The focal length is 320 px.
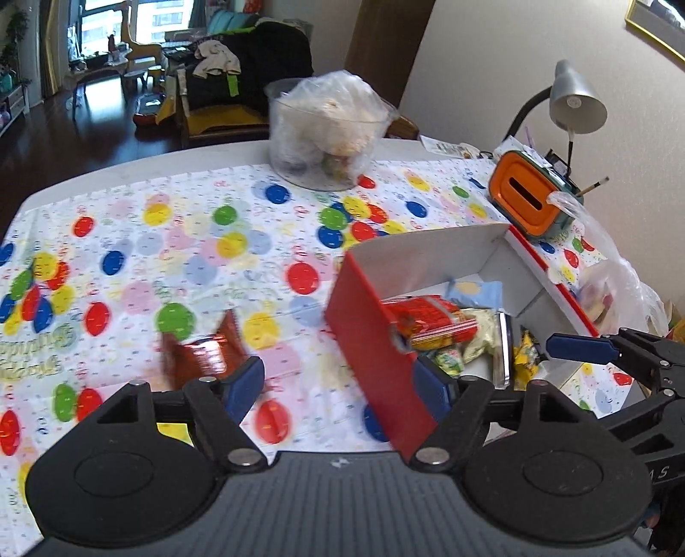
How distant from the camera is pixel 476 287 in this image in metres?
0.415

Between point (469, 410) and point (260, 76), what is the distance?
6.680ft

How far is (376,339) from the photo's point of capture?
280 millimetres

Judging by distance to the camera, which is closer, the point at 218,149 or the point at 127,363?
the point at 127,363

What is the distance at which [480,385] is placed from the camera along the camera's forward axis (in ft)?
0.323

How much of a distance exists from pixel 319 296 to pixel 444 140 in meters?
1.002

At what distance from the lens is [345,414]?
0.997 ft

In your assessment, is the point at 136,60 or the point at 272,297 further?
the point at 136,60

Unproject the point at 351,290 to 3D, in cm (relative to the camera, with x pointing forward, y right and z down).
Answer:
(30.0, 1.1, 0.4)

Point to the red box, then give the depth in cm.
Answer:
(368, 330), 28.9 cm

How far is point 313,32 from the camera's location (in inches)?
64.09

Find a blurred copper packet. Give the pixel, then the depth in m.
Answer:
(206, 354), 0.260 m

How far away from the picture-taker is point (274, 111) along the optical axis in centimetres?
47.3

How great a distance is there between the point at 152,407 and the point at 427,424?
21.1 centimetres

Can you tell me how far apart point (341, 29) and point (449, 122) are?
53.02 inches

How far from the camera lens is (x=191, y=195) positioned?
18.26 inches

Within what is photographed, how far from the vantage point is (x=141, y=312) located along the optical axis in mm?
319

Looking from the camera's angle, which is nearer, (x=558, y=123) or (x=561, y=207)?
(x=561, y=207)

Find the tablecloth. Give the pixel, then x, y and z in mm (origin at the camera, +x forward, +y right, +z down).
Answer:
[206, 262], at (387, -171, -31)

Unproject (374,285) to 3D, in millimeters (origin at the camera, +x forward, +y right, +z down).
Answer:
(374, 41, 0)
